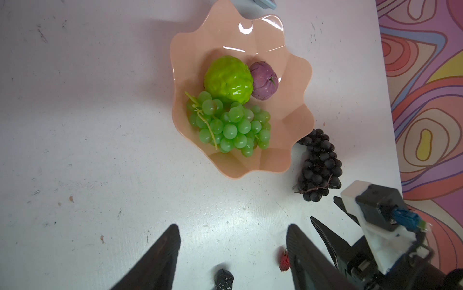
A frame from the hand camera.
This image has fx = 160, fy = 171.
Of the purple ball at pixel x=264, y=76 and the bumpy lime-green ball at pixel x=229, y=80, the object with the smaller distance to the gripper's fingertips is the bumpy lime-green ball.
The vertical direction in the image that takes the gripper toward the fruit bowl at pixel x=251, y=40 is up.
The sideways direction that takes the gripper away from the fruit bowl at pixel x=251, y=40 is left.
